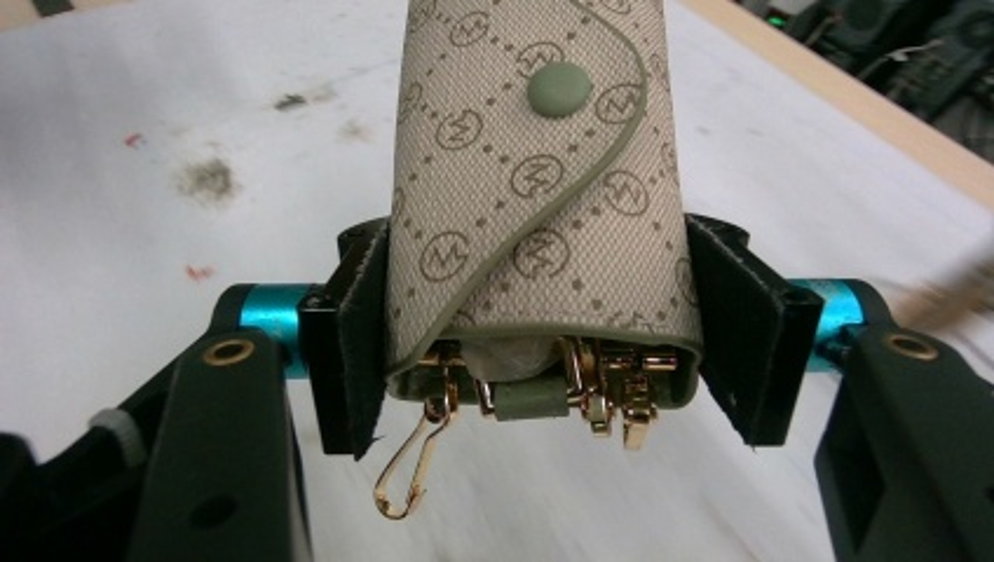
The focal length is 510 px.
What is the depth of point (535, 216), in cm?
8.1
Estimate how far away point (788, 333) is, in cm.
7.2
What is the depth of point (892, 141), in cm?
29.8
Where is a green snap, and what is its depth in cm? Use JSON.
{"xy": [561, 87], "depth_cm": 8.6}
